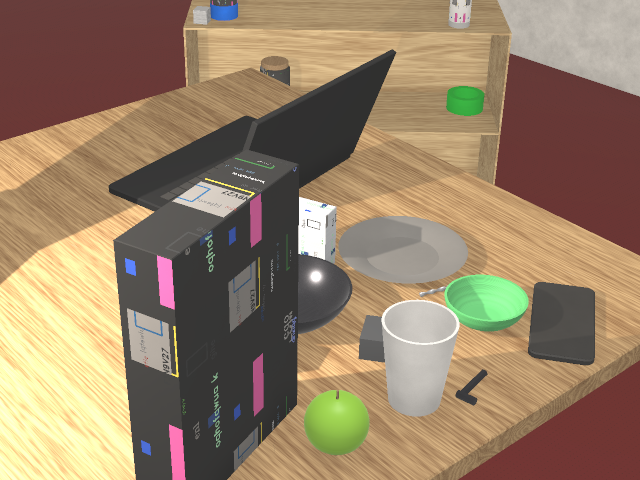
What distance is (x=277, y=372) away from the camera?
1066 mm

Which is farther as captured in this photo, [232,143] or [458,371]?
[232,143]

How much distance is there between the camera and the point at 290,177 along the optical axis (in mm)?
977

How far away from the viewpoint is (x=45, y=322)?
1.250 m

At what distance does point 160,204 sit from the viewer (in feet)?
4.824

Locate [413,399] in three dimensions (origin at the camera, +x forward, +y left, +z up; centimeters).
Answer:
(110.4, -9.6, -16.3)

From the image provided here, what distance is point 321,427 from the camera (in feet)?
3.395

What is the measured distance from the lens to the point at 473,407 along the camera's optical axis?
3.716 ft

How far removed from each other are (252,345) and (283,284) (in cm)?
6.6

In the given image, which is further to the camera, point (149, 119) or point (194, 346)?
point (149, 119)

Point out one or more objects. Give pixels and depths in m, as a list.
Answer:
- plate (403,249): 1.396 m
- bowl (486,302): 1.292 m

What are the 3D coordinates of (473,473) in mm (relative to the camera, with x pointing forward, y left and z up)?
(2290, -326, -496)

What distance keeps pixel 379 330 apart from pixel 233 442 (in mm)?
248

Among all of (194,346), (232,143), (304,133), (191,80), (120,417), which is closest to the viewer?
(194,346)

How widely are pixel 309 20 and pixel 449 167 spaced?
1.447m

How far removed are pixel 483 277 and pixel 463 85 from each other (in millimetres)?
2057

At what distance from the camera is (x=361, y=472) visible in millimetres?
1046

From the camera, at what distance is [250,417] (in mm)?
1041
